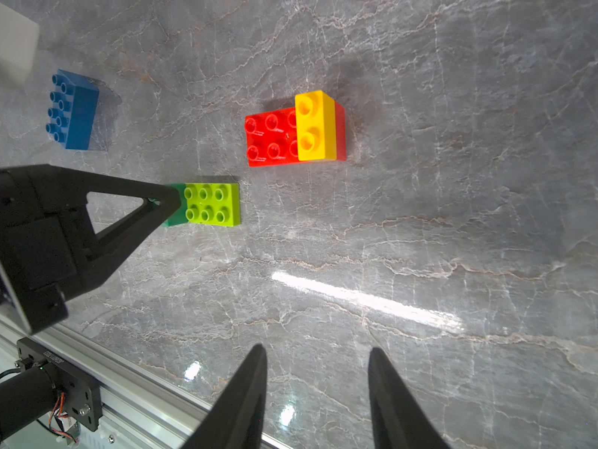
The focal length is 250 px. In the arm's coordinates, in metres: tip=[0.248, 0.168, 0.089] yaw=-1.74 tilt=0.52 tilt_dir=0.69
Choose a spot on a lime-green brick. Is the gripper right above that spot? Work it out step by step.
Lime-green brick: pixel (212, 200)
Where the gripper would land: (364, 281)
Gap right in the picture ~ -0.119 m
Gap up in the picture ~ 0.049 m
Picture right, in the arm's axes = (cos(yaw), sin(yaw)) = (cos(-1.74), sin(-1.74)) = (-0.168, -0.986)
Picture up, in the arm's axes = (-sin(yaw), cos(yaw)) = (0.986, -0.168)
Move = gap right * picture right + gap up * picture up = -0.119 * (-0.168, -0.986) + 0.049 * (0.986, -0.168) = (0.068, 0.109) m
New position = tip + move = (0.248, 0.168) + (0.068, 0.109) = (0.316, 0.277) m
Length of the move = sqrt(0.068**2 + 0.109**2) = 0.128 m
Lined up (within 0.02 m)? 0.128 >= 0.02, so no
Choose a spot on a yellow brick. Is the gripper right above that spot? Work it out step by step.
Yellow brick: pixel (314, 103)
Where the gripper would land: (364, 281)
Gap right in the picture ~ -0.019 m
Gap up in the picture ~ 0.098 m
Picture right, in the arm's axes = (cos(yaw), sin(yaw)) = (cos(-1.74), sin(-1.74)) = (-0.168, -0.986)
Picture up, in the arm's axes = (-sin(yaw), cos(yaw)) = (0.986, -0.168)
Move = gap right * picture right + gap up * picture up = -0.019 * (-0.168, -0.986) + 0.098 * (0.986, -0.168) = (0.100, 0.002) m
New position = tip + move = (0.248, 0.168) + (0.100, 0.002) = (0.348, 0.170) m
Length of the move = sqrt(0.100**2 + 0.002**2) = 0.100 m
Lined up (within 0.02 m)? 0.100 >= 0.02, so no
